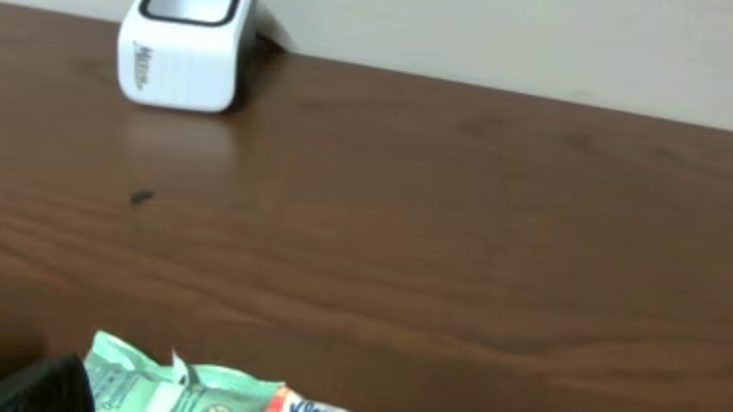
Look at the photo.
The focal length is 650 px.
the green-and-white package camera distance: 23.5 centimetres
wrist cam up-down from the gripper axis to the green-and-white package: 10.6 centimetres down
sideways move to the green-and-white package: 8.3 centimetres to the left
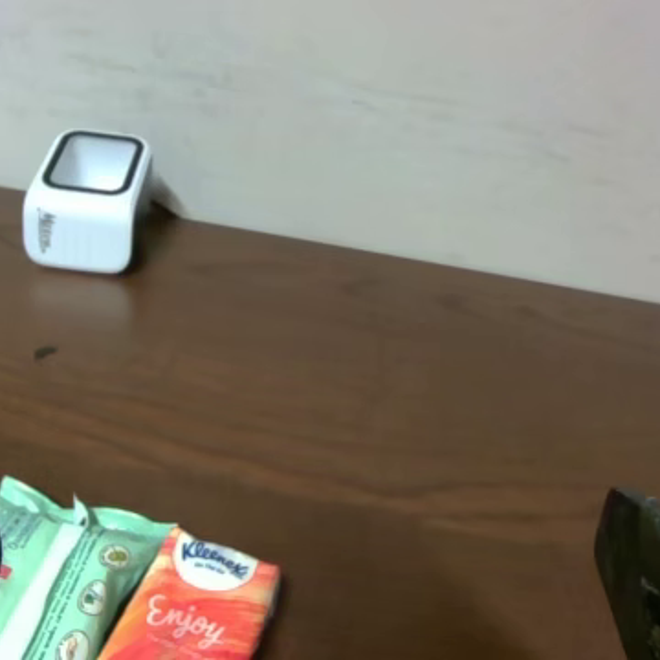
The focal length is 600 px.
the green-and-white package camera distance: 23.4 centimetres
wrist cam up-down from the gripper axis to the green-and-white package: 10.7 centimetres down
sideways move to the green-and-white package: 8.3 centimetres to the left
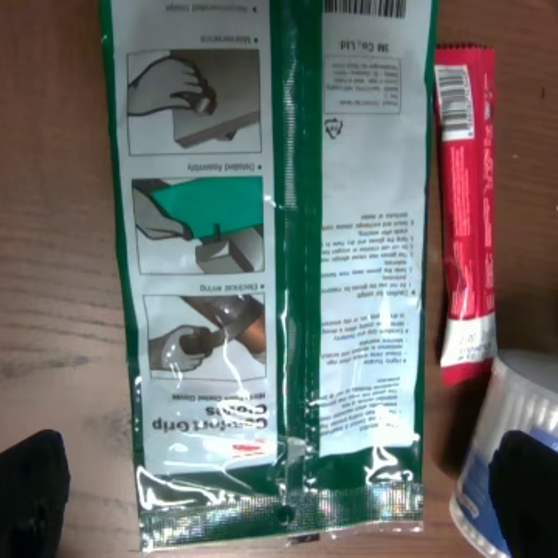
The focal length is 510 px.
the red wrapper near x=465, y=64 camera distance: 22.1 centimetres
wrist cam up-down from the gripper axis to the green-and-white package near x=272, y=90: 5.2 centimetres up
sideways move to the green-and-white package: 0.2 centimetres to the left
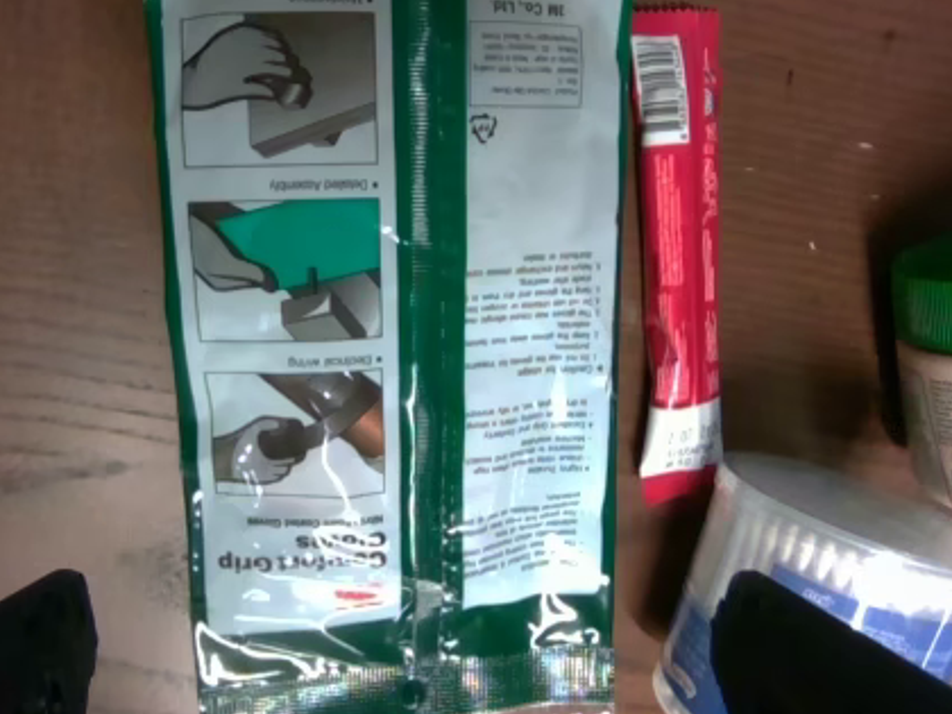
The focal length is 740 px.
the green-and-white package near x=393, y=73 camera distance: 19.4 centimetres
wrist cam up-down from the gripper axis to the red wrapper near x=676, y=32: 6.1 centimetres up
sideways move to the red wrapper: 8.3 centimetres to the right
